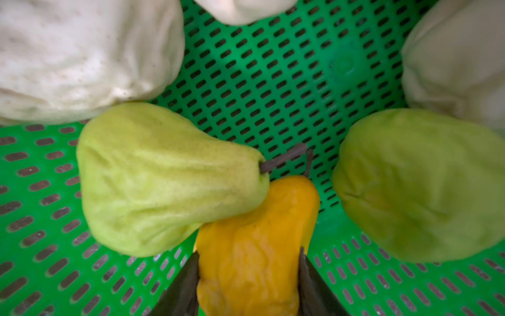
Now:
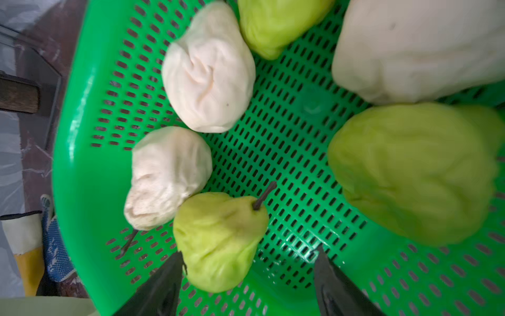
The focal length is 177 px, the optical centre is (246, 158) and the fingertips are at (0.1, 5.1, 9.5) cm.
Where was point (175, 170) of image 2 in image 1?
[120, 32]
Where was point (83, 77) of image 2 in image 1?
out of view
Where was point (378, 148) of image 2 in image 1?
[454, 166]
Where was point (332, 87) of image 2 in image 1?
[373, 59]
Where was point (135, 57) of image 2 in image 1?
out of view
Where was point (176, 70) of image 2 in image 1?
out of view
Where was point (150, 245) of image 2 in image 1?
[5, 155]
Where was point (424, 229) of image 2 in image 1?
[428, 255]
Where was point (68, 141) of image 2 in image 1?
out of view
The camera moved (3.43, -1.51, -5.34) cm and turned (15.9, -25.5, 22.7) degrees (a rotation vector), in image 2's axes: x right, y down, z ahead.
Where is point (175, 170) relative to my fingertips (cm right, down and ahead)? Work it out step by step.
In image 1: (120, 32)
Lens distortion: small, but non-square pixels can throw off triangulation
Depth: about 14.2 cm
Right of the camera: about -5.7 cm
Down from the camera: about 0.8 cm
Offset = (right, down, depth) - fingertips = (-5.7, 0.8, 14.2) - (0.1, 5.1, 9.5) = (-5.8, -4.3, 4.7) cm
Between the fingers? no
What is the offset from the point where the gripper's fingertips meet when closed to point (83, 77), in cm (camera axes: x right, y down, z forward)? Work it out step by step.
In image 1: out of view, so can't triangulate
Depth: about 12.6 cm
Right of the camera: about -11.6 cm
Down from the camera: about -5.4 cm
Offset = (right, down, depth) - fingertips = (-11.6, -5.4, 12.6) - (0.1, 5.1, 9.5) = (-11.7, -10.5, 3.1) cm
Between the fingers? no
